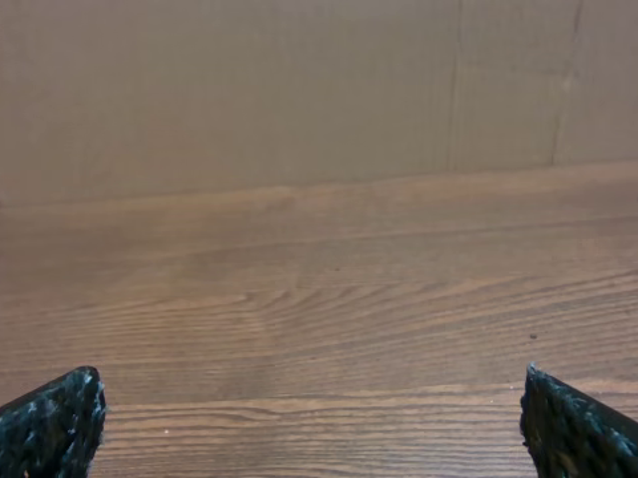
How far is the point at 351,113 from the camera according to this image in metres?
0.577

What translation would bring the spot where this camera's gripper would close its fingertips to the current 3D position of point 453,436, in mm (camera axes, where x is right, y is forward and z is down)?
(83, 167, 87)

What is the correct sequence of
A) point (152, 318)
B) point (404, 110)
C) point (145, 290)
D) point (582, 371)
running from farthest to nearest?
point (404, 110) → point (145, 290) → point (152, 318) → point (582, 371)

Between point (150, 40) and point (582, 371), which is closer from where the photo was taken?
point (582, 371)

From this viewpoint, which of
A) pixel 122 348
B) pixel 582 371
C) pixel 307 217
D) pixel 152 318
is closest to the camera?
pixel 582 371

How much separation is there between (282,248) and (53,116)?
15.18 inches

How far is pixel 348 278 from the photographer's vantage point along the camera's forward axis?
0.413 m

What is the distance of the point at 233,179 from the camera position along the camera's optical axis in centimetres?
62.1

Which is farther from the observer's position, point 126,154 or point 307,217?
point 126,154

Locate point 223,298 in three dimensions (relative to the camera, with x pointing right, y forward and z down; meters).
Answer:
(-0.089, 0.403, 0.055)

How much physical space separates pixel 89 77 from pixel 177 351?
0.413 m

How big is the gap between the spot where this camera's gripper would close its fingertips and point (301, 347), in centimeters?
25.0

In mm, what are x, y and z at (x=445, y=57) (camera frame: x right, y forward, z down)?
(160, 544, -229)

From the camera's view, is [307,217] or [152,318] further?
[307,217]

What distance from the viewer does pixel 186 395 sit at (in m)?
0.307

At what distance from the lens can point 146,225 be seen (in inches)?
21.60

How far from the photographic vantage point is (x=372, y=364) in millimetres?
316

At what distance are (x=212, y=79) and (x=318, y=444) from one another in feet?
1.527

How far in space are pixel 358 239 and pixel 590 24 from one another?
1.302 ft

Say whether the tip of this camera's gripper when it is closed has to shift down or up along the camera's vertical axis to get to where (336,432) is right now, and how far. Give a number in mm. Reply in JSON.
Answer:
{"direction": "down", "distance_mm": 88}

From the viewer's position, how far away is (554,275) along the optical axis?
1.273ft

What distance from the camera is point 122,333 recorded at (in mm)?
371

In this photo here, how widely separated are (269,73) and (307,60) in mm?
52

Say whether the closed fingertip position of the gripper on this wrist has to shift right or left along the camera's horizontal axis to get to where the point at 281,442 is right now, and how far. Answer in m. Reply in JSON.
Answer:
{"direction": "left", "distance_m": 0.023}

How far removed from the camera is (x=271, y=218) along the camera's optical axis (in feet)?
1.747

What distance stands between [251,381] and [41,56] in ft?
1.687

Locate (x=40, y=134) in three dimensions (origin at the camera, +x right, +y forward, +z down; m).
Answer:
(-0.387, 0.595, -0.145)
